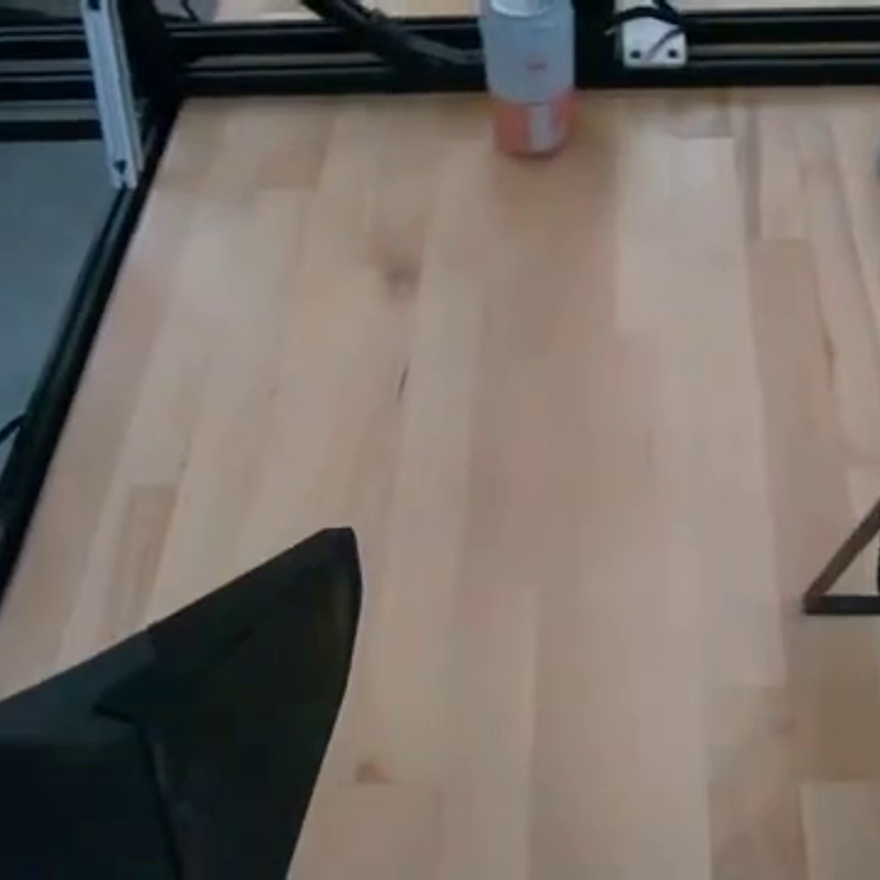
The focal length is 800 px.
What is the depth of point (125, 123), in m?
0.63
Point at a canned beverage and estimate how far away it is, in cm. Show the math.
Pixel: (512, 45)
Opposite edges: (487, 78), (573, 78)
Apparent size = 573 - 487 = 86 px
True size ≈ 6.2 cm
Depth = focal length × true size / apparent size = 800 × 6.2 / 86 = 57.7 cm
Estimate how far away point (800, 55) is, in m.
0.66
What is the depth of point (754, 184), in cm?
60.8
